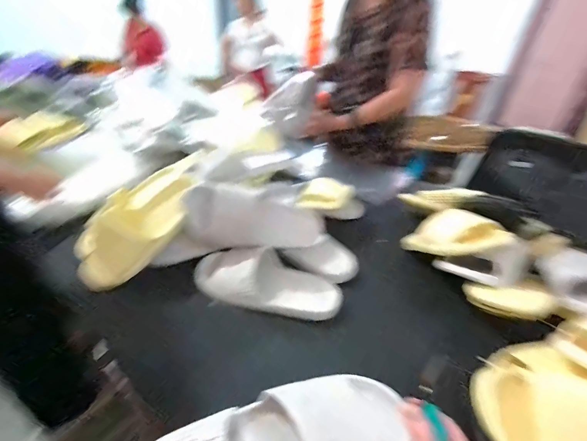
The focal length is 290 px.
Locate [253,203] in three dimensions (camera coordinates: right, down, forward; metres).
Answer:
(-0.083, -0.035, 0.599)

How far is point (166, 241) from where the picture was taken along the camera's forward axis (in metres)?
0.553

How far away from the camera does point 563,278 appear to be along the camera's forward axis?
0.439 meters

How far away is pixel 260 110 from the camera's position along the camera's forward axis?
1014mm

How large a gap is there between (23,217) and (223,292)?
575 mm

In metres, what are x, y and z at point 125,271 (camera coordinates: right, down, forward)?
(-0.306, 0.092, 0.526)

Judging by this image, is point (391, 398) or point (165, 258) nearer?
point (391, 398)

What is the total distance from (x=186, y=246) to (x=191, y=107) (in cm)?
46.5

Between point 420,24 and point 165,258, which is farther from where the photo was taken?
point 420,24

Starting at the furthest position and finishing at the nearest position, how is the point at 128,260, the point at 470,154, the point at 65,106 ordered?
1. the point at 470,154
2. the point at 65,106
3. the point at 128,260

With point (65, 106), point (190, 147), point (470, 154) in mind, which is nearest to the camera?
point (190, 147)

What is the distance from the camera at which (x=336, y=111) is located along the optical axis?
1.099m

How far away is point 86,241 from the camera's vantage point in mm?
606

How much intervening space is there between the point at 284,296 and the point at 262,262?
74mm

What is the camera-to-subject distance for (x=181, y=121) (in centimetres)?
83.8

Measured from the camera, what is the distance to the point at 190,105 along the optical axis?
838 mm

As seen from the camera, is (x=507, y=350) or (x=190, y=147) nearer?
(x=507, y=350)

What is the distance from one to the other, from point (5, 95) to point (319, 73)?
1296 mm

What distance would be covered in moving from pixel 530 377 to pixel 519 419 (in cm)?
4.6

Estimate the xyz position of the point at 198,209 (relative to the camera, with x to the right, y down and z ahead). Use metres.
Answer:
(-0.184, -0.021, 0.562)

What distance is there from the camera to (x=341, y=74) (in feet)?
3.575

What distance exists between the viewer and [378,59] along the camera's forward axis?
946 millimetres

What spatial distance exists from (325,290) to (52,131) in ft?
3.109
